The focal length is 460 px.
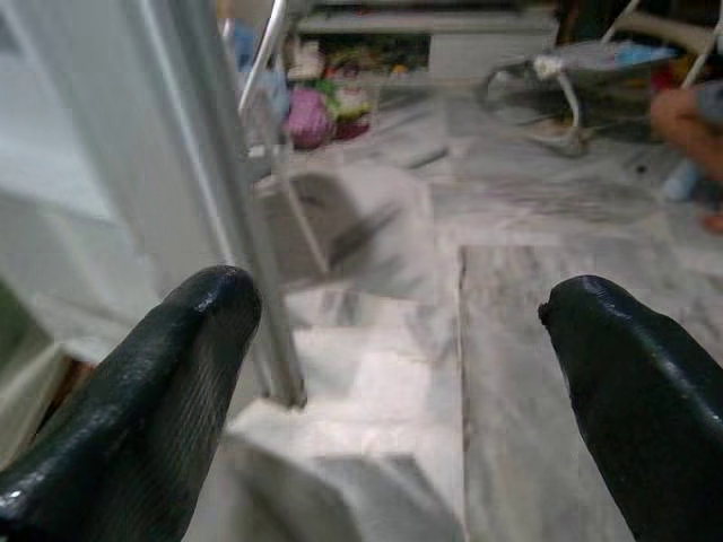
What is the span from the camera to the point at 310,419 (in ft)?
3.136

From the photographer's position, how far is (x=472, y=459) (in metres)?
0.889

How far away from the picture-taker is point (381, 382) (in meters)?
1.019

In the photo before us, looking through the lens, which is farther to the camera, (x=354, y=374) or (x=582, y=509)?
(x=354, y=374)

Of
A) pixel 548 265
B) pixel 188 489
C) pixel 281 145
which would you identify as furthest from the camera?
pixel 548 265

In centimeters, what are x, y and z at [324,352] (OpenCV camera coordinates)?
(-9.0, 21.1, 108.1)

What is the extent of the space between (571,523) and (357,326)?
1.947ft

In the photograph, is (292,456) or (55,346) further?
(292,456)

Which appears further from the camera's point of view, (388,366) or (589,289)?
(388,366)

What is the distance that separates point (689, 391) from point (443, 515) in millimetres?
882

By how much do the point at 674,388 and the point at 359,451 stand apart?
91.7 centimetres

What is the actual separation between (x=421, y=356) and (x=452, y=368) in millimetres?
75

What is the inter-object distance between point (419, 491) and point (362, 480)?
0.110 metres

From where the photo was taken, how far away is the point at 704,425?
6.0 centimetres

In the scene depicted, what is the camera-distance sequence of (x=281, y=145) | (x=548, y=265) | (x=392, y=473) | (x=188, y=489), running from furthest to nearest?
(x=548, y=265), (x=281, y=145), (x=392, y=473), (x=188, y=489)

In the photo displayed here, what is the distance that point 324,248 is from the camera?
1353 mm

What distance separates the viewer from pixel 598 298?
3.39 inches

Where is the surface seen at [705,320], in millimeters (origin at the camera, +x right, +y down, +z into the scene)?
(857, 140, 1128)

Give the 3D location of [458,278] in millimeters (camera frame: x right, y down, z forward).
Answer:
(264, 39, 1257)

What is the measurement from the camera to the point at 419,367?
1044 millimetres

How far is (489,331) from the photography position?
1118mm

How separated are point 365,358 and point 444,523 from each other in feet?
1.247

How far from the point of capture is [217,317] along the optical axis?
81 millimetres
